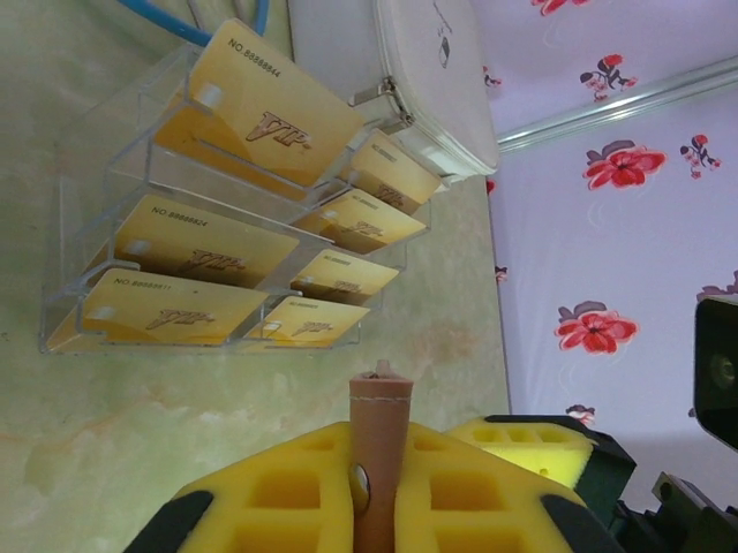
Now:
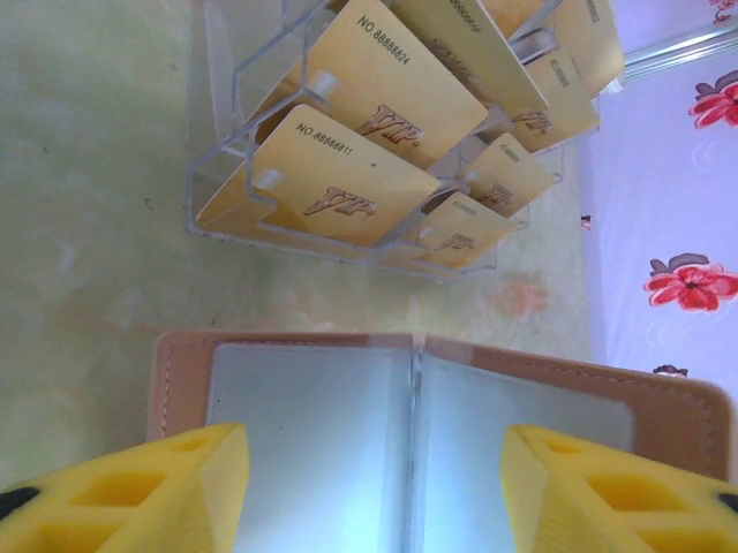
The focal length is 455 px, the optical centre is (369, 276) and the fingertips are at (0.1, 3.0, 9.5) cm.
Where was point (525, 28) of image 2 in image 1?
[324, 178]
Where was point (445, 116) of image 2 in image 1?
[259, 249]
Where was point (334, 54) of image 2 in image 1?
[139, 230]
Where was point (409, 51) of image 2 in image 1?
[205, 218]
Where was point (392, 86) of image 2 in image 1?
[199, 239]
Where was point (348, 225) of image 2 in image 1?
[193, 330]
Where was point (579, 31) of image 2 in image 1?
[381, 169]
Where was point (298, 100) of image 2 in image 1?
[109, 266]
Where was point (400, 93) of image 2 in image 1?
[209, 242]
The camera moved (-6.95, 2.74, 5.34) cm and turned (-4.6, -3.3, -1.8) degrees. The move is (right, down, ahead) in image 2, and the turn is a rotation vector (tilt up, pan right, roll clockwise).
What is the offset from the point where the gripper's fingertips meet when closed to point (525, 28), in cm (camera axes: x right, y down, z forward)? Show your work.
Match in image 1: (324, 178)
Lens distortion: small
With the camera's turn undone = (324, 178) rotated by (4.6, 3.3, 1.8) degrees = (353, 138)
Parallax in x = 353 − 525 = -172 px
Pixels from centre = 353 − 369 = -16 px
Depth = (focal length × move right − pixels from centre × move ahead) ÷ parallax = (455 × (-6.95) − (-16) × 5.34) ÷ (-172) = (-3162.25 − (-85.44)) ÷ (-172) = -3076.81 ÷ (-172) = 17.9 cm
Right of the camera = (x − centre x) × depth ÷ focal length = (525 − 369) × 17.9 ÷ 455 = 6.1 cm
Down from the camera = (y − centre y) × depth ÷ focal length = (28 − 276) × 17.9 ÷ 455 = -9.8 cm
Offset = (right, down, depth) − fingertips = (6.1, -9.8, 17.9) − (0.1, 3.0, 9.5) = (6.0, -12.8, 8.4) cm
Would the fingertips close on that exact spot? no
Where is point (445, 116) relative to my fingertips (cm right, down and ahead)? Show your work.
Match in image 1: (259, 249)
Lens distortion: small
With the camera's turn undone = (259, 249) rotated by (4.6, 3.3, 1.8) degrees = (287, 210)
Parallax in x = 287 − 445 = -158 px
Pixels from centre = 287 − 369 = -82 px
Depth = (focal length × move right − pixels from centre × move ahead) ÷ parallax = (455 × (-6.95) − (-82) × 5.34) ÷ (-158) = (-3162.25 − (-437.88)) ÷ (-158) = -2724.37 ÷ (-158) = 17.2 cm
Right of the camera = (x − centre x) × depth ÷ focal length = (445 − 369) × 17.2 ÷ 455 = 2.9 cm
Down from the camera = (y − centre y) × depth ÷ focal length = (116 − 276) × 17.2 ÷ 455 = -6.0 cm
Offset = (right, down, depth) − fingertips = (2.9, -6.0, 17.2) − (0.1, 3.0, 9.5) = (2.8, -9.0, 7.7) cm
Would the fingertips close on that exact spot? no
